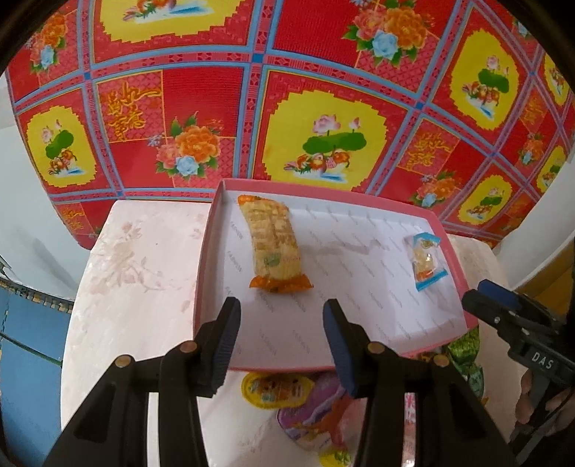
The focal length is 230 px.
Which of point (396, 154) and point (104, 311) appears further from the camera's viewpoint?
point (396, 154)

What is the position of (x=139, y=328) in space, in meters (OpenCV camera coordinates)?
(-0.117, 0.074, 0.140)

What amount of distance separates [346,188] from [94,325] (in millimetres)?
285

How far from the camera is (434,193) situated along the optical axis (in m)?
0.25

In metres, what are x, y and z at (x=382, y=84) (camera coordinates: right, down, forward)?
(0.081, -0.127, 0.149)

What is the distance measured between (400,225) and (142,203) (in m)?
0.32

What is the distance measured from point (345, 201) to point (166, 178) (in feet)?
0.65

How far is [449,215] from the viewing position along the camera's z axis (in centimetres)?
28.8

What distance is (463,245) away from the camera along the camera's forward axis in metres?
0.30

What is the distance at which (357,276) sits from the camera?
216 millimetres

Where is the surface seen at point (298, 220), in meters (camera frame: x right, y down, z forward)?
(0.012, -0.014, 0.245)

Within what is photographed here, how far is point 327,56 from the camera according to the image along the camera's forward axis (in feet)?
0.44

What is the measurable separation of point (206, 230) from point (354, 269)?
14.6 cm

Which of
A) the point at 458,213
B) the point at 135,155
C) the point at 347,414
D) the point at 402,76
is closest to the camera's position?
the point at 347,414

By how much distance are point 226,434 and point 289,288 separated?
12.8 cm

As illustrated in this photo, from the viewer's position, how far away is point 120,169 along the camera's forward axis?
0.607ft

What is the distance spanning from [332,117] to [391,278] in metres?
0.17

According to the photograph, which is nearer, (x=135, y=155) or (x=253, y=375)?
(x=253, y=375)

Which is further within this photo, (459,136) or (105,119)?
(459,136)

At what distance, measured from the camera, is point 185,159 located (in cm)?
19.5

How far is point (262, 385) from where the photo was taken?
4.94 inches

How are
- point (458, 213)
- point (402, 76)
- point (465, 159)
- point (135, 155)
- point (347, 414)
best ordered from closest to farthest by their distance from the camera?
point (347, 414), point (402, 76), point (135, 155), point (465, 159), point (458, 213)

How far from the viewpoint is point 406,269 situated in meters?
0.24
